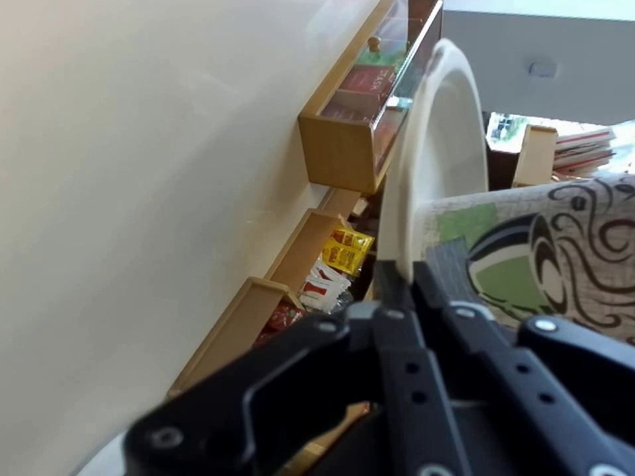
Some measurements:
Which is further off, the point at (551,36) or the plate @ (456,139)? The point at (551,36).
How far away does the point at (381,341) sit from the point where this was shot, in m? 0.111 m.
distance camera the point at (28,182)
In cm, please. 28.2 cm.
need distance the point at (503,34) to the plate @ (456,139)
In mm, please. 2542 mm.
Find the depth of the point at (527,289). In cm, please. 20.3 cm.
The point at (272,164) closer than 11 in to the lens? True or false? False.
